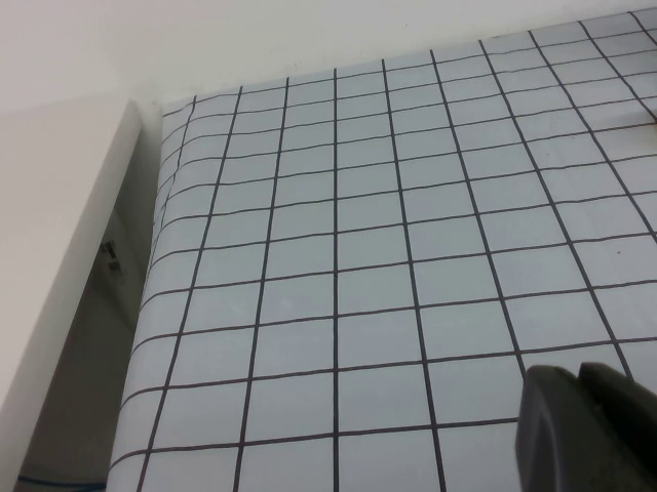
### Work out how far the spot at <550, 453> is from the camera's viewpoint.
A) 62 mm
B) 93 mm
B)

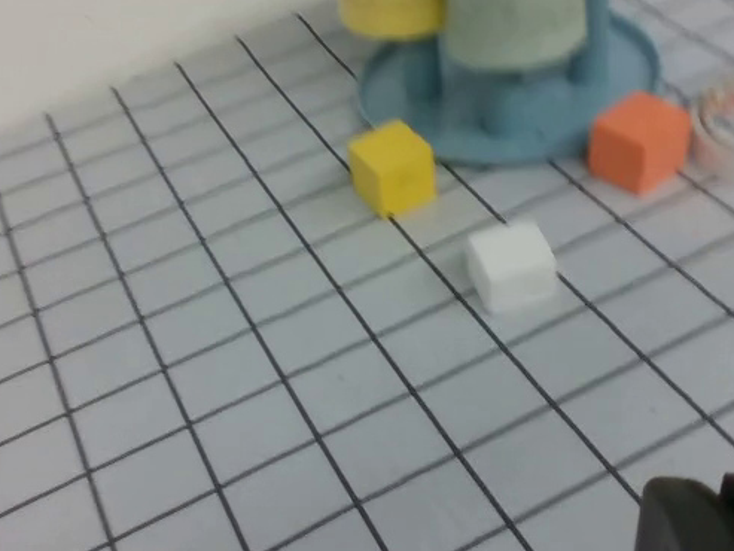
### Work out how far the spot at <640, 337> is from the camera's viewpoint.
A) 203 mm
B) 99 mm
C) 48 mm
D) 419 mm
D)

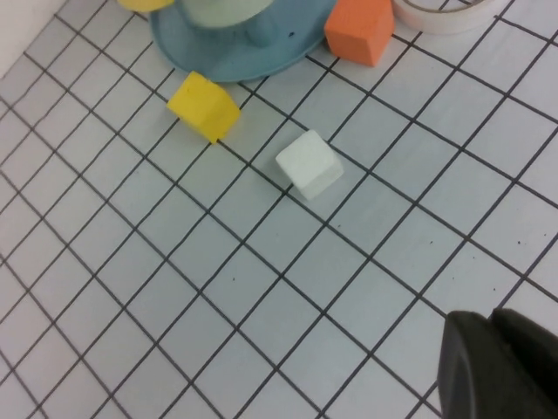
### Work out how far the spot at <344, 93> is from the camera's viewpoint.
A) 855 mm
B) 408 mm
B)

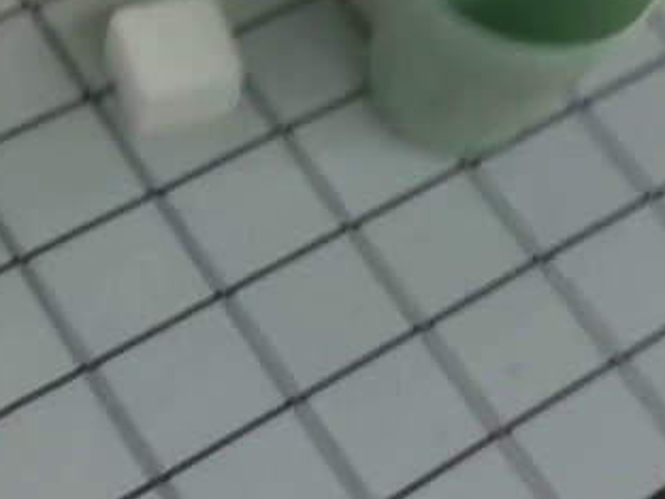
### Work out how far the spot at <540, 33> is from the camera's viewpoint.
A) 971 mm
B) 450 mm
B)

